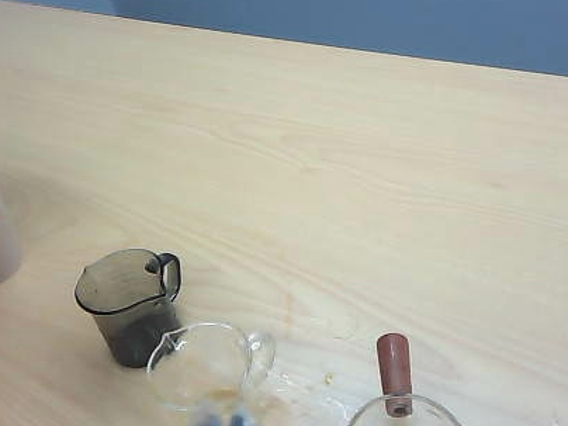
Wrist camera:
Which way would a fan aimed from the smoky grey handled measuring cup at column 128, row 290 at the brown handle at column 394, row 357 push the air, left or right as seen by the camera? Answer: Right
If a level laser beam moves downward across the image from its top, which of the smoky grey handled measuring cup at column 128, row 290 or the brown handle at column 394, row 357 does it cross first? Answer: The smoky grey handled measuring cup
